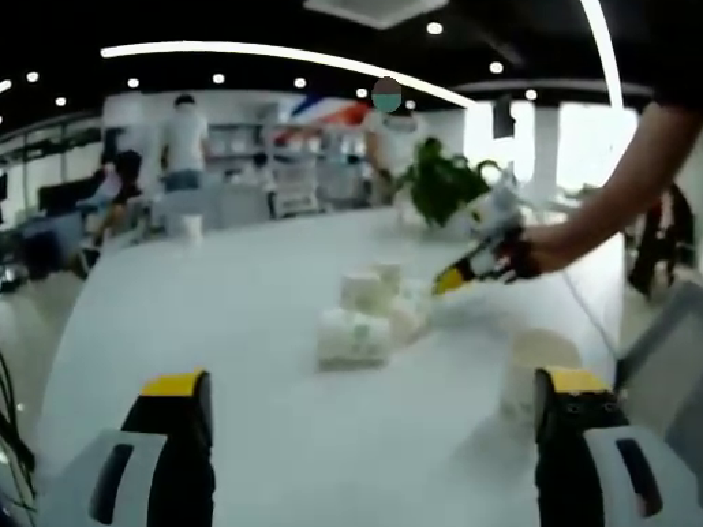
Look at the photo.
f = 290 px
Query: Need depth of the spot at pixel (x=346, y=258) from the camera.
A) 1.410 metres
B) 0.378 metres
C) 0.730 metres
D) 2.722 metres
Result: C
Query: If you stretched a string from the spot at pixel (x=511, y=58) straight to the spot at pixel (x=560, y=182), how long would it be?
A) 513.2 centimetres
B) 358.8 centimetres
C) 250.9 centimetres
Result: C
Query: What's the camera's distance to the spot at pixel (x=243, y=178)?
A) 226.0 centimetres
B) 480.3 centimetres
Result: B
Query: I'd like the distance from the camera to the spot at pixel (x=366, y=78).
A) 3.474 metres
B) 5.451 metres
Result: B
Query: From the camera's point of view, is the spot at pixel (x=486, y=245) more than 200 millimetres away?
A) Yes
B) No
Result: A
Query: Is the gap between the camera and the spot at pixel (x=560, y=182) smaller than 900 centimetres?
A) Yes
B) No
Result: A
